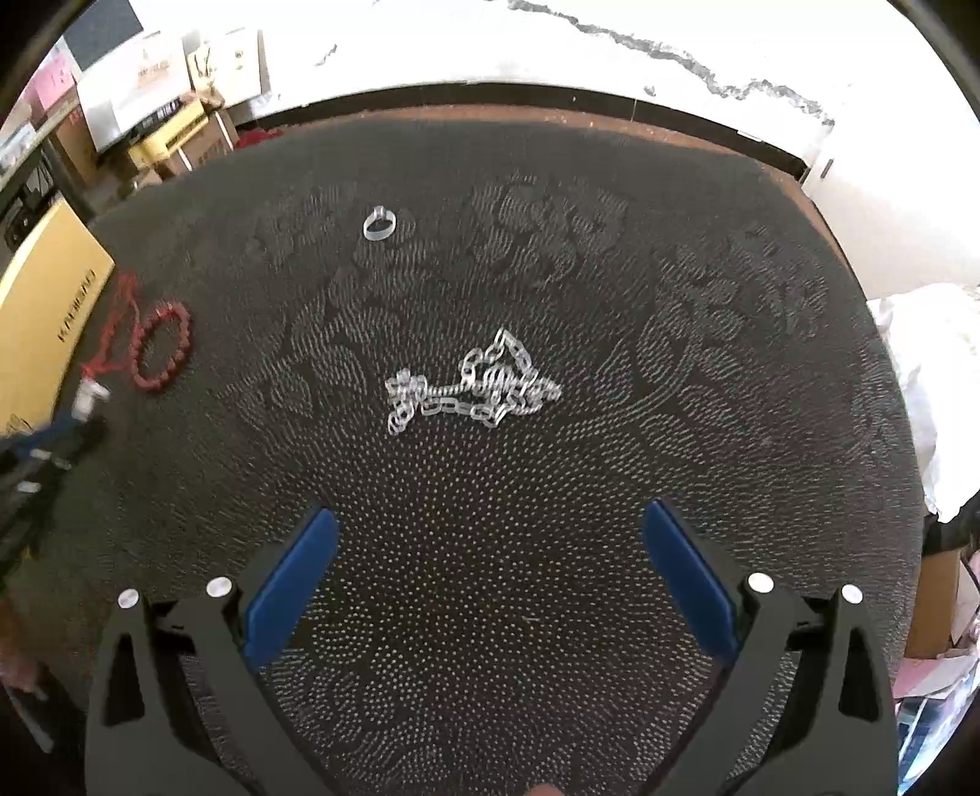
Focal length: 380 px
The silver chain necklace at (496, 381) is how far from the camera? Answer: The camera is 150 mm from the silver chain necklace at (496, 381).
